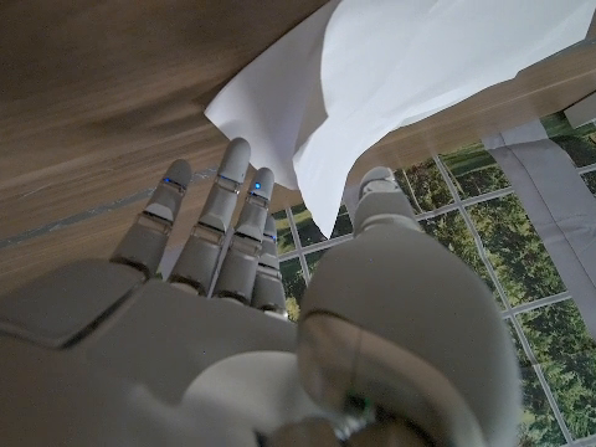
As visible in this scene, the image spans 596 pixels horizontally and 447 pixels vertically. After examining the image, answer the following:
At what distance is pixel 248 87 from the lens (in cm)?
18.1

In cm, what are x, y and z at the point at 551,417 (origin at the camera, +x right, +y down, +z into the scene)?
(40.9, 29.3, 48.6)

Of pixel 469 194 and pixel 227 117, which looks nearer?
pixel 227 117

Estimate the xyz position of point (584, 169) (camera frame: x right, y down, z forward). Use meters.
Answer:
(0.589, -0.102, 0.643)

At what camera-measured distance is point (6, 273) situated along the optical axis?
0.315 metres

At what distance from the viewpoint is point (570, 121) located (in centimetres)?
67.9

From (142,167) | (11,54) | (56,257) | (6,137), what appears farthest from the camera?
(56,257)

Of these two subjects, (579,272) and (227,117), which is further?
(579,272)

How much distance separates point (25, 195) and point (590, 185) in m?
0.914

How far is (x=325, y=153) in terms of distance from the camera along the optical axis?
0.215 m

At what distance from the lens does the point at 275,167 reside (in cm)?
23.6

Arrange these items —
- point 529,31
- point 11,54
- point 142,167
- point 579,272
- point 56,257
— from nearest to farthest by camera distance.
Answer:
point 11,54 < point 142,167 < point 529,31 < point 56,257 < point 579,272

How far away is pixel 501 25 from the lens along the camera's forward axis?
226 millimetres

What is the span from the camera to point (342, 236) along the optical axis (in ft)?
1.826

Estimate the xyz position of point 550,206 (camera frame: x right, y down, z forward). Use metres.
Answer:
(0.495, -0.030, 0.603)

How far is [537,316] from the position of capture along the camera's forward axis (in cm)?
53.2

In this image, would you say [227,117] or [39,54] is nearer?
[39,54]

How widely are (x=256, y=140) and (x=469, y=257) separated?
507 mm

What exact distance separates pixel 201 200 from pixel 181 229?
0.100 meters

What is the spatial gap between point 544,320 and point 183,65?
2.194 feet

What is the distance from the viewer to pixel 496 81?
12.23 inches

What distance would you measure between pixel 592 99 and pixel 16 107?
0.927 metres

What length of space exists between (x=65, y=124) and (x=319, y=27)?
16.0cm
